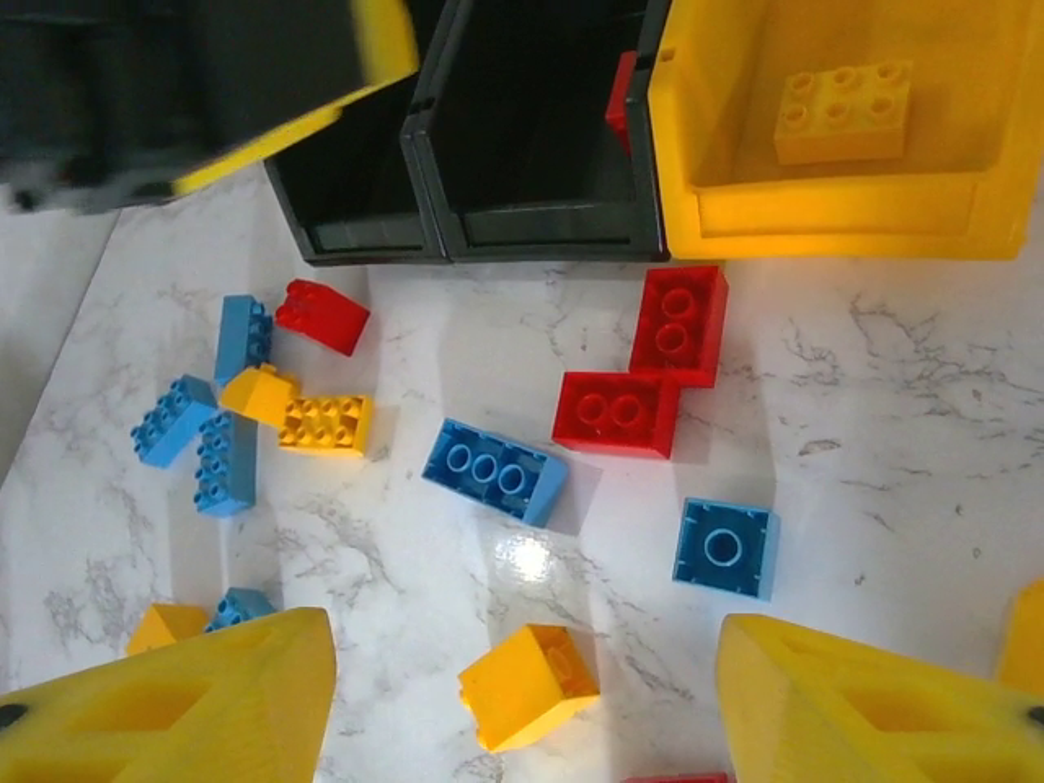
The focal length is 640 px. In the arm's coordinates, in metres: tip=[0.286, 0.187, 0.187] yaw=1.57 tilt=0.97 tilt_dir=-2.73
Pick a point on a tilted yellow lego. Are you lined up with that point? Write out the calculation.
Tilted yellow lego: pixel (530, 690)
Where the gripper would land, going straight down: (770, 669)
Error right in the image ~ -0.081 m
Error up in the image ~ -0.007 m
Image right, in the arm's axes = (cos(yaw), sin(yaw)) = (cos(1.57), sin(1.57)) = (0.001, 1.000)
Image up, in the arm's axes = (-sin(yaw), cos(yaw)) = (-1.000, 0.001)
Move = error right * image right + error up * image up = -0.081 * (0.001, 1.000) + (-0.007) * (-1.000, 0.001) = (0.007, -0.081) m
New position = tip + move = (0.286, 0.187) + (0.007, -0.081) = (0.293, 0.106) m
Length of the move = sqrt(0.007**2 + (-0.081)**2) = 0.081 m
Lined up (within 0.02 m)? 0.081 >= 0.02, so no
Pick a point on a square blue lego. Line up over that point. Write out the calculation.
Square blue lego: pixel (726, 547)
Where the gripper would land, going straight down: (770, 669)
Error right in the image ~ -0.006 m
Error up in the image ~ 0.041 m
Image right, in the arm's axes = (cos(yaw), sin(yaw)) = (cos(1.57), sin(1.57)) = (0.001, 1.000)
Image up, in the arm's axes = (-sin(yaw), cos(yaw)) = (-1.000, 0.001)
Move = error right * image right + error up * image up = -0.006 * (0.001, 1.000) + 0.041 * (-1.000, 0.001) = (-0.041, -0.006) m
New position = tip + move = (0.286, 0.187) + (-0.041, -0.006) = (0.245, 0.181) m
Length of the move = sqrt((-0.041)**2 + (-0.006)**2) = 0.041 m
Lined up before moving (within 0.02 m)? 0.041 >= 0.02, so no
